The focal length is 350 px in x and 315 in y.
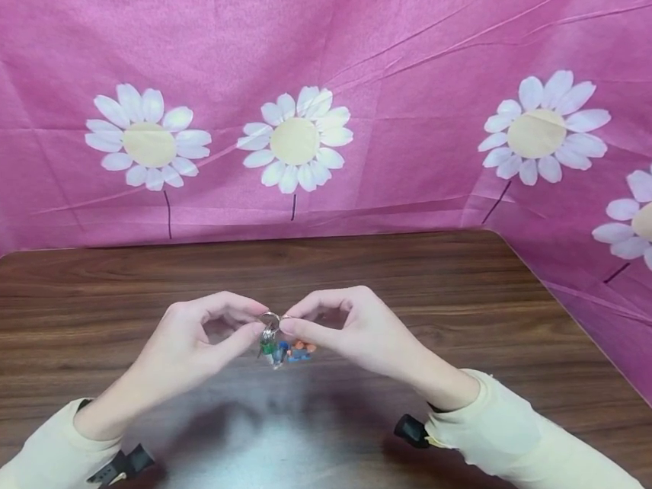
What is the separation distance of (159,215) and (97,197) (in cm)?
11.0

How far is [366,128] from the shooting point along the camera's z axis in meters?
0.572

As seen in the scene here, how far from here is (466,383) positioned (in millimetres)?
326

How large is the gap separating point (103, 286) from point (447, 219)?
675 mm

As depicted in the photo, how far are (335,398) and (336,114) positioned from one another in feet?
1.497

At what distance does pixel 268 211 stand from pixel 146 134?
0.249 meters

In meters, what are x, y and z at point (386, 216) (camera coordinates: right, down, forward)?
(0.114, -0.061, 0.721)

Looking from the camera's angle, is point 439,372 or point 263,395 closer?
point 439,372

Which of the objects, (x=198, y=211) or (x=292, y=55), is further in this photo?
(x=198, y=211)

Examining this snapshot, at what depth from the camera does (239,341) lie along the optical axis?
30.4 centimetres

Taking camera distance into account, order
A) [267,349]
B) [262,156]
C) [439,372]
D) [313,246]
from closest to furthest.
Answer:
[439,372], [267,349], [262,156], [313,246]

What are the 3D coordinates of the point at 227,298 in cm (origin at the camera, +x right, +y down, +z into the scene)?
(-9.1, 5.6, 31.4)

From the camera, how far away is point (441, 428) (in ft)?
1.103

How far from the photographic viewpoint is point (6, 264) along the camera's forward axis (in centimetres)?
55.0

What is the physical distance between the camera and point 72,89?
412 millimetres

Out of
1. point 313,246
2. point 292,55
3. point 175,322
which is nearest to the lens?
point 175,322

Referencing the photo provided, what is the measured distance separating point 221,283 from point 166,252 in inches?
5.80

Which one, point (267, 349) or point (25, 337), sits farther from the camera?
point (25, 337)

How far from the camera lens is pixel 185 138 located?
49.6 cm

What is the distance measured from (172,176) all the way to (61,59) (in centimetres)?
21.8

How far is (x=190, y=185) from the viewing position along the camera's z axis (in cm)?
57.8

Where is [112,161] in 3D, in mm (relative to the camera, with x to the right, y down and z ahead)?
(-328, -145, 495)

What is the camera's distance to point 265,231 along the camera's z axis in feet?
2.188
